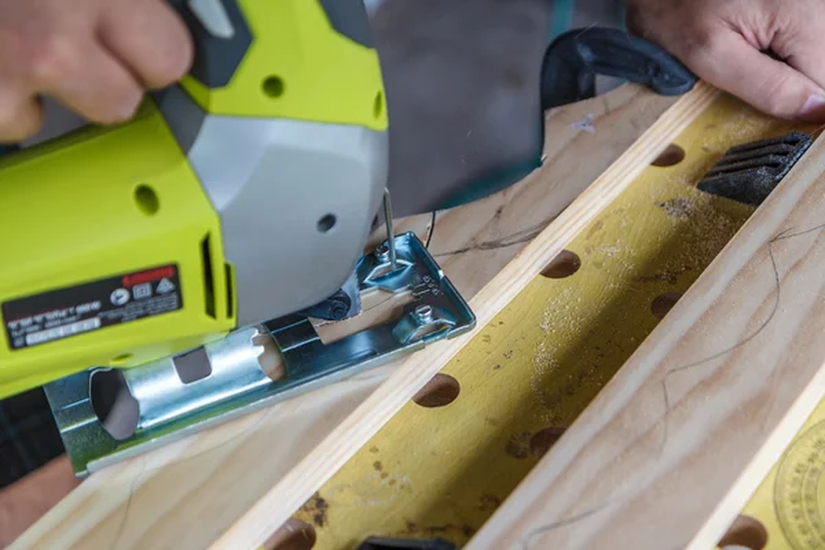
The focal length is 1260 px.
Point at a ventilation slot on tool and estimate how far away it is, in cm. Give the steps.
Position in the image: (208, 277)
Endpoints: (206, 235), (212, 318)
Apparent span = √((212 − 206)² + (318 − 235)²) = 83 px
Real span ≈ 3.1 cm
Distance = focal length × real span ÷ apparent span = 1260 × 3.1 ÷ 83 = 47.1 cm
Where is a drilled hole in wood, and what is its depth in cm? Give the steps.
Position in the image: (437, 391)
Endpoints: (415, 402), (459, 384)
Apparent span = √((459 − 415)² + (402 − 384)²) = 48 px
Real span ≈ 2.0 cm
Distance = focal length × real span ÷ apparent span = 1260 × 2.0 ÷ 48 = 52.5 cm
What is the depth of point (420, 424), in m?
0.505
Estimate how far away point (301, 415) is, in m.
0.497
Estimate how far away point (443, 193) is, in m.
0.583
